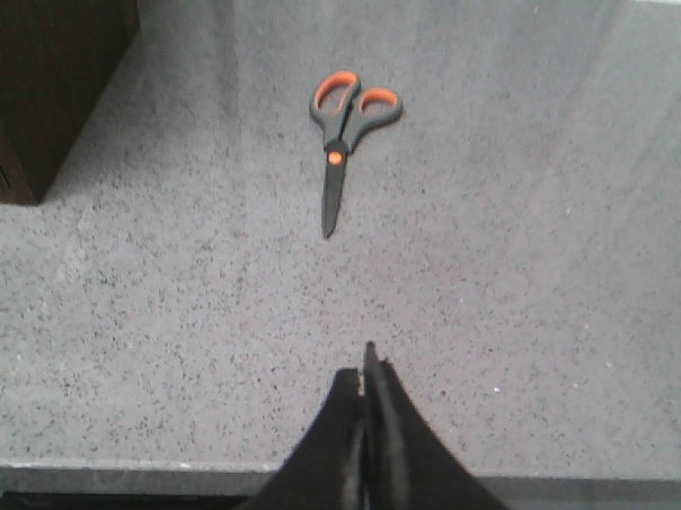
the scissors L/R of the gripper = left
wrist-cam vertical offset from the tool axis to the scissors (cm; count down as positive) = -1.3
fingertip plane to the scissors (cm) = 37.8
